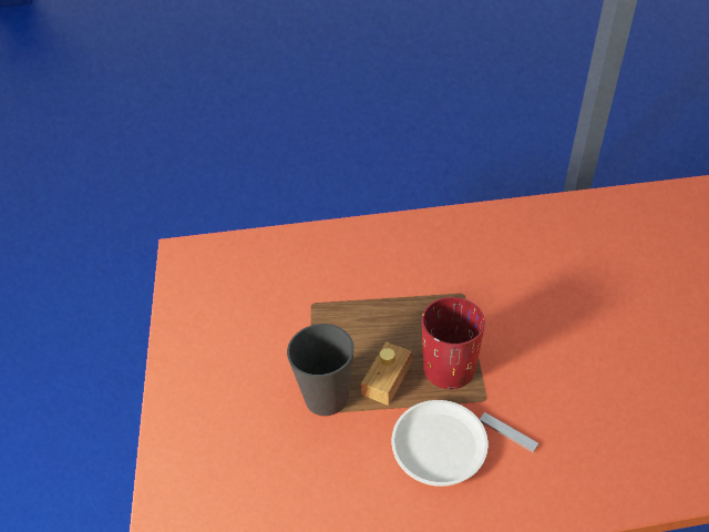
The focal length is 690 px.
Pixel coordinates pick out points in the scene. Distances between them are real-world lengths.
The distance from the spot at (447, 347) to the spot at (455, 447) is 14.0 centimeters.
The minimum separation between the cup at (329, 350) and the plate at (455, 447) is 8.1 centimeters.
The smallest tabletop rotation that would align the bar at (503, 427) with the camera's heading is 49 deg.
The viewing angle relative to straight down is 45 deg.
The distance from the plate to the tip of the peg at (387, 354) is 1.4 centimeters.
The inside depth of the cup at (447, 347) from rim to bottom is 10.6 centimeters.
